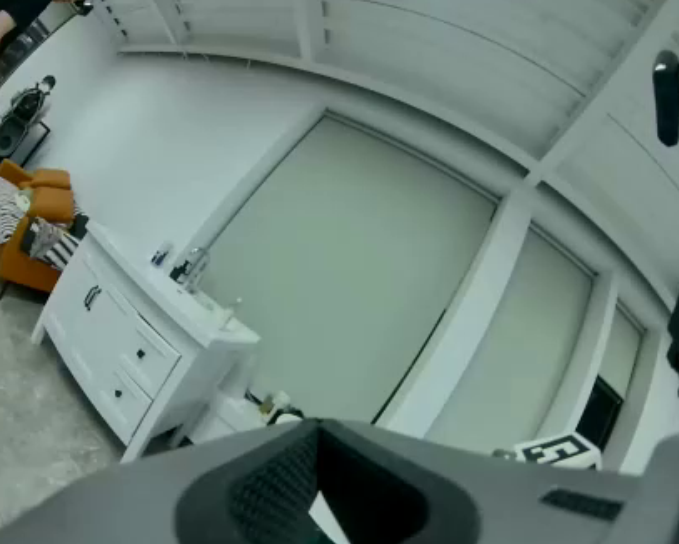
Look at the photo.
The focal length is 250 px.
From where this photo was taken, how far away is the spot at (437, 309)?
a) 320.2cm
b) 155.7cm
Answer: b
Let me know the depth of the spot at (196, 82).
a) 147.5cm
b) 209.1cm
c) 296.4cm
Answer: b
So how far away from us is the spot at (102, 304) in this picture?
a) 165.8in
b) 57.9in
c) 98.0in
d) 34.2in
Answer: d
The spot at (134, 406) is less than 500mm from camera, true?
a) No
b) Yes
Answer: a
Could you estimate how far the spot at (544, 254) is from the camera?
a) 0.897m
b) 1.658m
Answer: b
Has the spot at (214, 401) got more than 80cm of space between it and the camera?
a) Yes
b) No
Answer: a
